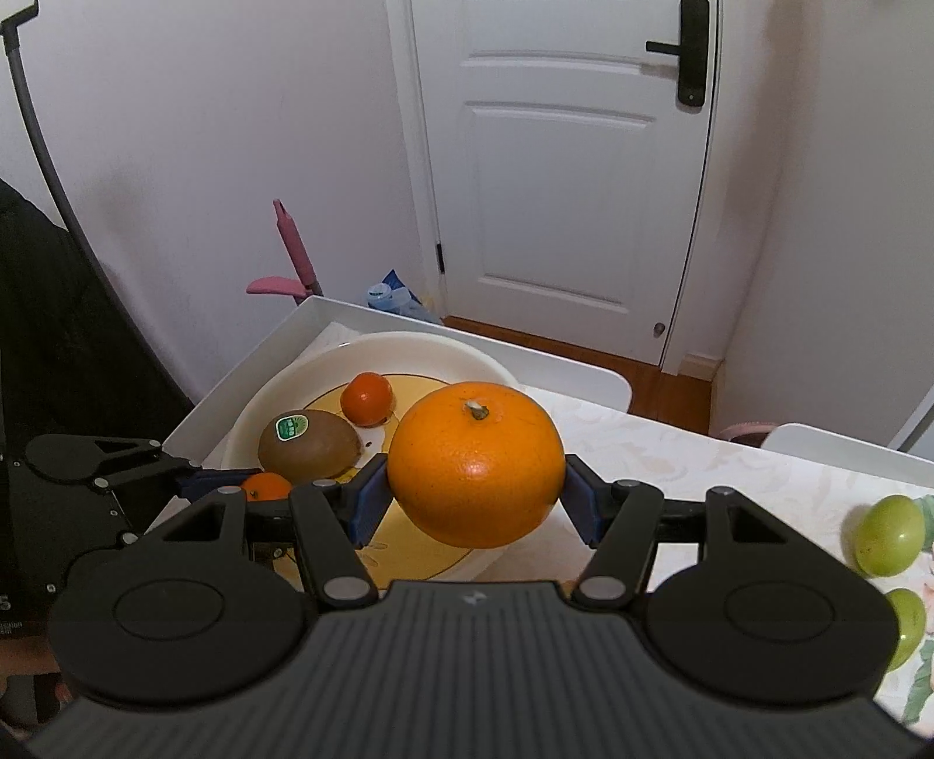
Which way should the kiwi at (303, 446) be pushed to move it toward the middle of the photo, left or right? right
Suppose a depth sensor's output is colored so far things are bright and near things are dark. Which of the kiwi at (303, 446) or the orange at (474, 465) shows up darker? the orange
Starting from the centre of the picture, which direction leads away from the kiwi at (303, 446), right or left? right
